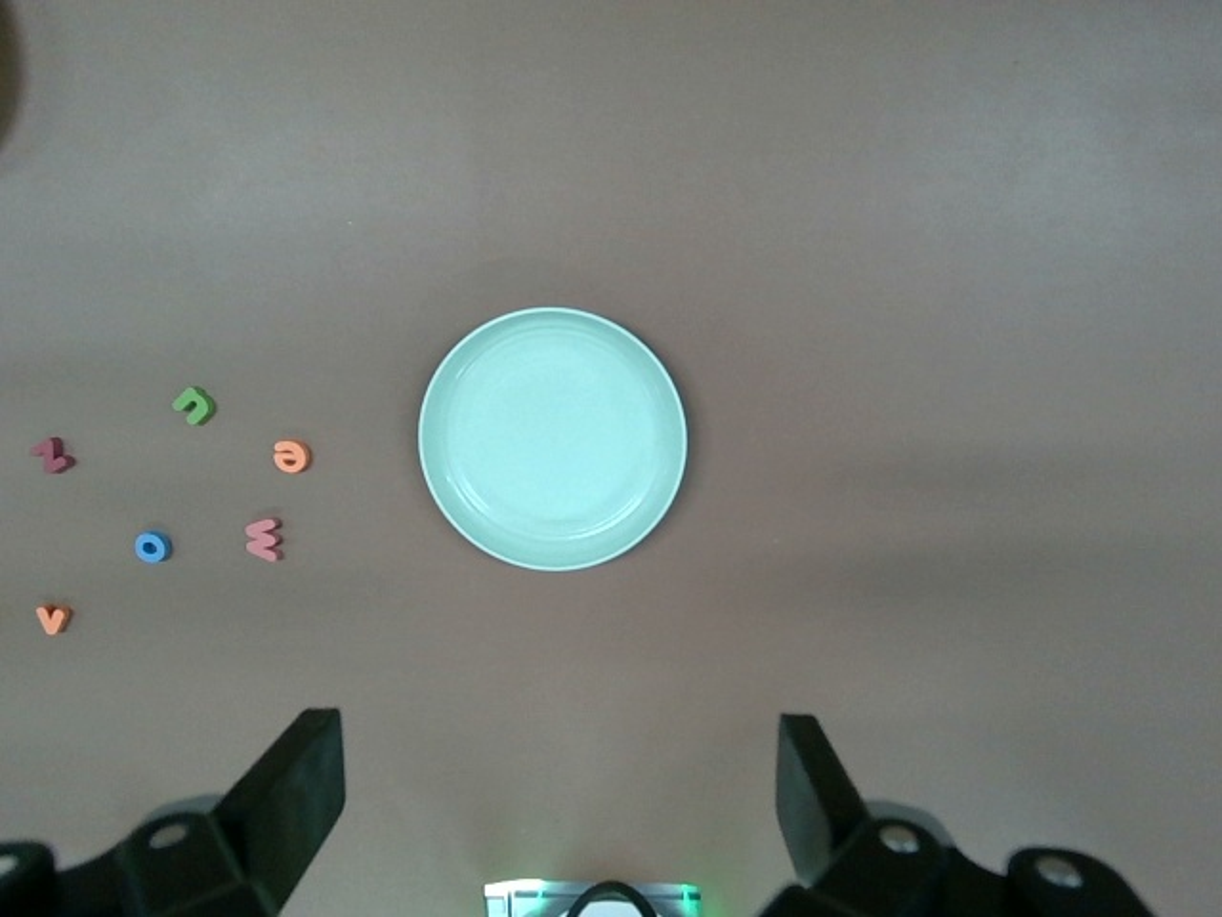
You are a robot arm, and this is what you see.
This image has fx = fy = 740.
Quick check: width of the green plate in inches?

Around 8 in, I'd say.

Please report the distance between the lens and the green plate. Measure in inches.

Around 22 in.

